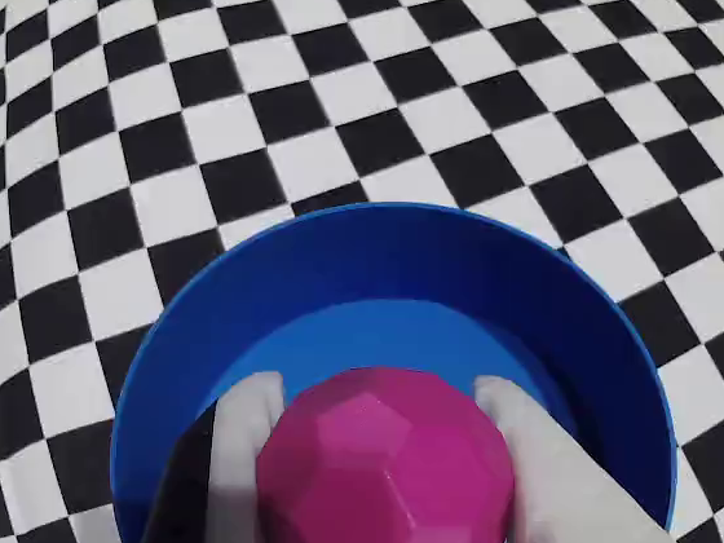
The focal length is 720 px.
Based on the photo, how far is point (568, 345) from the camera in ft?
0.479

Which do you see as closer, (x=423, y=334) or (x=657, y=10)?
(x=423, y=334)

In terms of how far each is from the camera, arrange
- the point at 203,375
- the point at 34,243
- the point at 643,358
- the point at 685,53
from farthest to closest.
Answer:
1. the point at 685,53
2. the point at 34,243
3. the point at 203,375
4. the point at 643,358

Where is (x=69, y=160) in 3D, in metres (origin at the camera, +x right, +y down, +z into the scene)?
(-0.087, -0.033, 0.191)

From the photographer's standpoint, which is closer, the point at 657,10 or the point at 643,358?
the point at 643,358

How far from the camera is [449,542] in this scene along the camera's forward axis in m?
0.074

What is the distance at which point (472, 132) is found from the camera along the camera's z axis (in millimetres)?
195

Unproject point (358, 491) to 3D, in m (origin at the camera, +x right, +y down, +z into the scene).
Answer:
(-0.001, 0.024, 0.075)

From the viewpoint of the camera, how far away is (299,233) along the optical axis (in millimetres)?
140

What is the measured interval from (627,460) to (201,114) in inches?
5.81

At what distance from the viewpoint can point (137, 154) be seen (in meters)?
0.191

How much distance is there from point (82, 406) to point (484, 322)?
0.329 feet

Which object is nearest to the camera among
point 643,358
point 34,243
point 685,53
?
point 643,358

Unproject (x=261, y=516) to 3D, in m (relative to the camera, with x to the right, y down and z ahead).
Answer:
(-0.013, 0.031, 0.084)

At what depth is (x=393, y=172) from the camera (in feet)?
0.622

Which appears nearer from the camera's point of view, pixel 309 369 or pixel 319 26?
pixel 309 369

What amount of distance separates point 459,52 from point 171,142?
92 millimetres

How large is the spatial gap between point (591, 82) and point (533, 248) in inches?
3.77

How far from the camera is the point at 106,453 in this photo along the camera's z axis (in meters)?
0.153

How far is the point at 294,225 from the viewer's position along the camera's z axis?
0.451 ft

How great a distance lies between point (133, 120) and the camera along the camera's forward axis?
0.196 m

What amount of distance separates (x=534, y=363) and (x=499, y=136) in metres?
0.068

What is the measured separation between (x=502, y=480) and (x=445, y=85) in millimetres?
146
